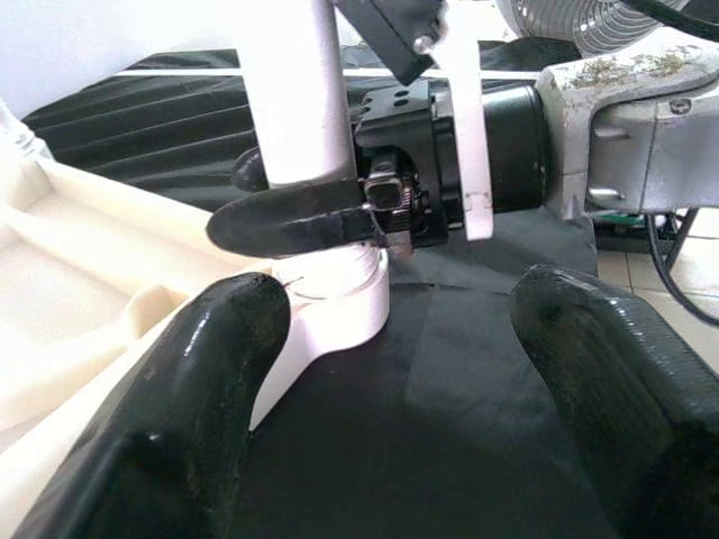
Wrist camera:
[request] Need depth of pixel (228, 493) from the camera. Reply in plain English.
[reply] Maybe 0.068 metres.
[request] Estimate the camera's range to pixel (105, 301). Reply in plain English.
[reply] Close to 0.285 metres.
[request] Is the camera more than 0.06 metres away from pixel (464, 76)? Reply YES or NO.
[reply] YES
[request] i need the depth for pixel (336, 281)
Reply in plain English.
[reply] Roughly 0.212 metres.
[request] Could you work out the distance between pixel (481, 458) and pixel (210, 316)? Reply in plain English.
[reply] ~0.157 metres
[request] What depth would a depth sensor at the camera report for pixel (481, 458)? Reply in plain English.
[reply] Estimated at 0.193 metres.
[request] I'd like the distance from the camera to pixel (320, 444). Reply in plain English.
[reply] The depth is 0.210 metres.
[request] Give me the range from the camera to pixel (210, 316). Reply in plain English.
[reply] Depth: 0.076 metres.
